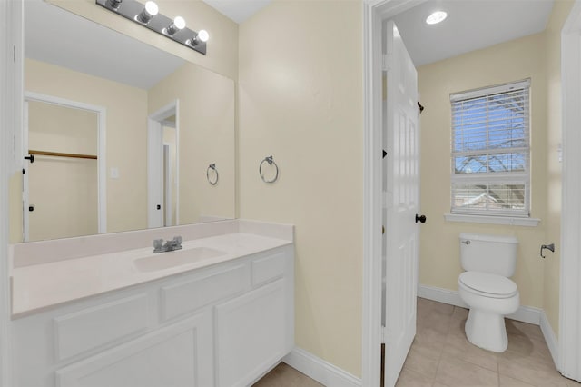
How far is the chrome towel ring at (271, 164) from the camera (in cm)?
181.0
